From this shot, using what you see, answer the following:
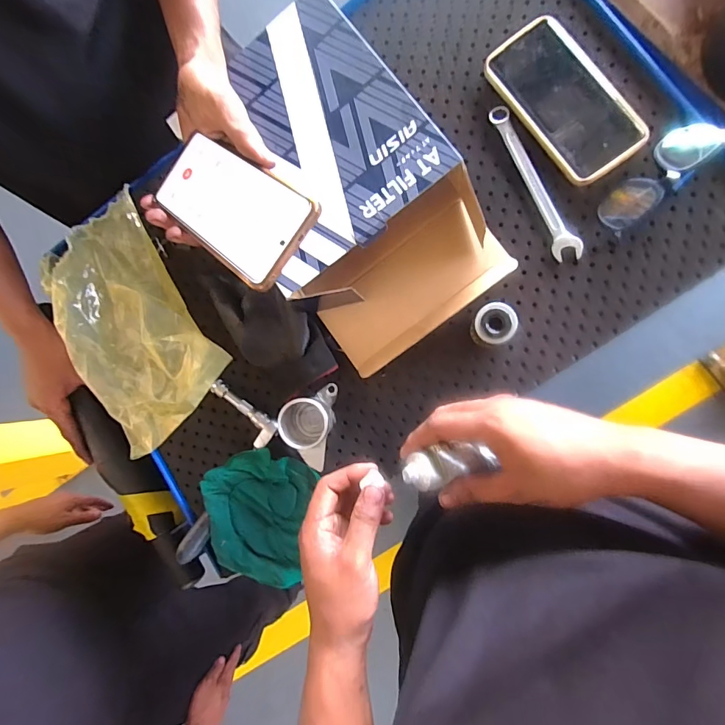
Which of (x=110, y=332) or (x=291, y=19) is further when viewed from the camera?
(x=110, y=332)

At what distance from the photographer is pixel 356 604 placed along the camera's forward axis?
315 millimetres

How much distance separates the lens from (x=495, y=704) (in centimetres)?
23.0

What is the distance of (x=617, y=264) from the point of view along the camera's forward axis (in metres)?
0.407

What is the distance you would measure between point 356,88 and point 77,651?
2.529 feet

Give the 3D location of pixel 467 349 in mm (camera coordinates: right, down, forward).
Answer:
(109, -13, 438)

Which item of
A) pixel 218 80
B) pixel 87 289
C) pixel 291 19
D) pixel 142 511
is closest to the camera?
pixel 218 80

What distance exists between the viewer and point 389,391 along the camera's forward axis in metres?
0.456

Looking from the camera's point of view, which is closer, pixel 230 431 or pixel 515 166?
pixel 515 166

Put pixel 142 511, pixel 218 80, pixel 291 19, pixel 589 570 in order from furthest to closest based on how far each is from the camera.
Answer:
pixel 142 511 > pixel 291 19 > pixel 218 80 > pixel 589 570

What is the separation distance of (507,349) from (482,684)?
28.2 centimetres

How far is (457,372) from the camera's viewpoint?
44.1 cm

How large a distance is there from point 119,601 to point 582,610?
656 millimetres

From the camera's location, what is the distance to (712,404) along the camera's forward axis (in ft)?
4.392

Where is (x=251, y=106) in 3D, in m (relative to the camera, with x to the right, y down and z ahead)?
(-0.106, -0.244, 0.402)

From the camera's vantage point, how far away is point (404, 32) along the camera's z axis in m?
0.453

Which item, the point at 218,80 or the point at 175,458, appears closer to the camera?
the point at 218,80

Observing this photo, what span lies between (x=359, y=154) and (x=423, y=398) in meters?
0.245

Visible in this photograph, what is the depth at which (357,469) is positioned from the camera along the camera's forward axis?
1.208 ft

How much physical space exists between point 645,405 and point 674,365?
204 millimetres

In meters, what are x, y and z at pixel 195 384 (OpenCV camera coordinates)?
(-0.182, 0.024, 0.457)

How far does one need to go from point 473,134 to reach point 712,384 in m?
1.346

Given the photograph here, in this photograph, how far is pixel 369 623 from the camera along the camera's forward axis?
31.8 centimetres
